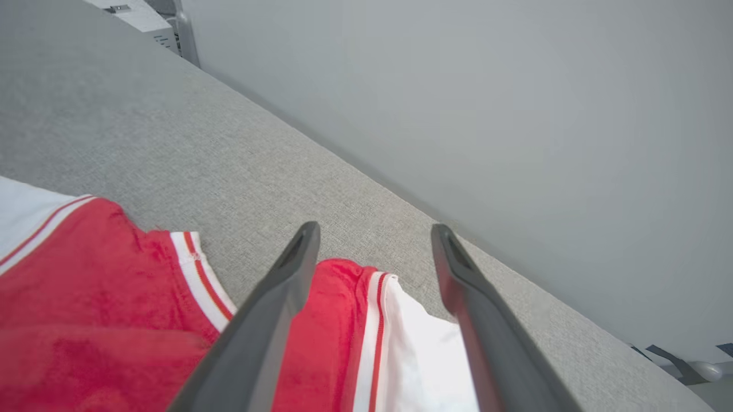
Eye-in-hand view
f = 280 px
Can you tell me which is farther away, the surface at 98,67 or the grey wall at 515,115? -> The grey wall at 515,115 is the more distant one.
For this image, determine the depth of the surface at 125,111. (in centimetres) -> The depth is 24 centimetres.
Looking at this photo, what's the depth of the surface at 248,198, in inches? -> Roughly 9 inches from the viewpoint.
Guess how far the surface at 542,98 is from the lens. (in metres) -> About 0.32 metres.
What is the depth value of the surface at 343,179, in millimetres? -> It's roughly 275 millimetres from the lens.
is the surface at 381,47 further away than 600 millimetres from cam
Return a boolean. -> false
